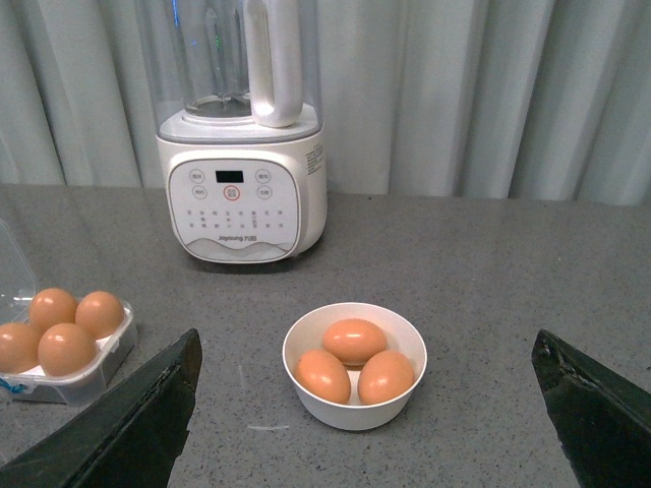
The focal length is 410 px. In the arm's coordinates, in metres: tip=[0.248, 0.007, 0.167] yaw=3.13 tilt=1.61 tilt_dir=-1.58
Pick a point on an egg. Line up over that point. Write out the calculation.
Egg: at (319, 371)
Going straight down, the gripper lands: below the image
Gap right in the image ≈ -0.017 m
Gap up in the image ≈ 0.161 m
Image right, in the arm's axes = (cos(yaw), sin(yaw)) = (cos(3.13), sin(3.13)) = (-1.000, 0.012)
Image up, in the arm's axes = (-sin(yaw), cos(yaw)) = (-0.012, -1.000)
Move = gap right * image right + gap up * image up = -0.017 * (-1.000, 0.012) + 0.161 * (-0.012, -1.000) = (0.015, -0.161) m
New position = tip + move = (0.248, 0.007) + (0.015, -0.161) = (0.263, -0.154) m
Length of the move = sqrt(0.015^2 + (-0.161)^2) = 0.162 m
Lined up already (within 0.02 m)? 0.162 >= 0.02, so no
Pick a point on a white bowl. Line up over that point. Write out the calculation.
White bowl: at (353, 416)
Going straight down, the gripper lands: below the image
Gap right in the image ≈ 0.008 m
Gap up in the image ≈ 0.131 m
Image right, in the arm's axes = (cos(yaw), sin(yaw)) = (cos(3.13), sin(3.13)) = (-1.000, 0.012)
Image up, in the arm's axes = (-sin(yaw), cos(yaw)) = (-0.012, -1.000)
Move = gap right * image right + gap up * image up = 0.008 * (-1.000, 0.012) + 0.131 * (-0.012, -1.000) = (-0.010, -0.131) m
New position = tip + move = (0.248, 0.007) + (-0.010, -0.131) = (0.238, -0.124) m
Length of the move = sqrt((-0.010)^2 + (-0.131)^2) = 0.131 m
Lined up already (within 0.02 m)? 0.131 >= 0.02, so no
